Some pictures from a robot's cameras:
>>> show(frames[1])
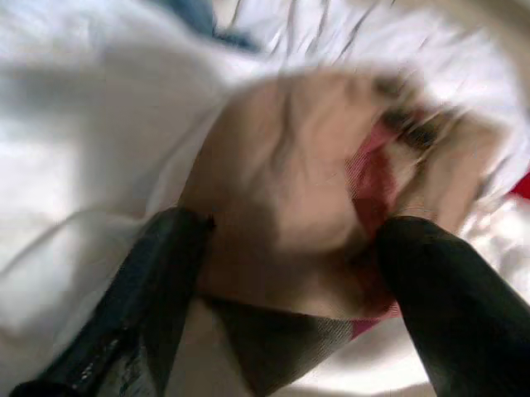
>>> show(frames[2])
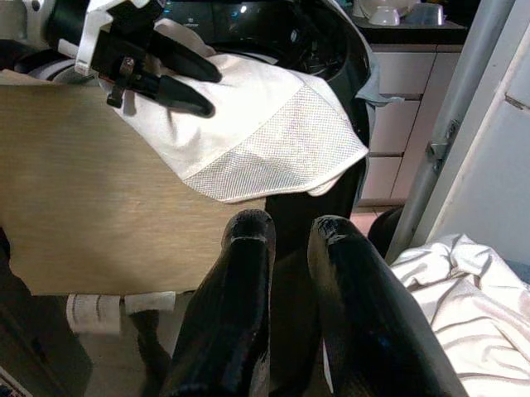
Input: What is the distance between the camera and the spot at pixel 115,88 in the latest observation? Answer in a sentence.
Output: From where the picture was taken, the spot at pixel 115,88 in the latest observation is about 276 mm away.
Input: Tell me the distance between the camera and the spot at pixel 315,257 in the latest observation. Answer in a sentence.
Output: The range from the camera to the spot at pixel 315,257 in the latest observation is 93 mm.
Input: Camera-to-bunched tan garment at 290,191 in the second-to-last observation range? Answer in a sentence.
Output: The camera is separated from the bunched tan garment at 290,191 in the second-to-last observation by 103 mm.
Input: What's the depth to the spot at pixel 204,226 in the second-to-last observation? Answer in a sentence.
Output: The estimated depth of the spot at pixel 204,226 in the second-to-last observation from the camera is 99 mm.
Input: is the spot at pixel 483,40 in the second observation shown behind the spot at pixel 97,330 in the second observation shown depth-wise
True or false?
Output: False
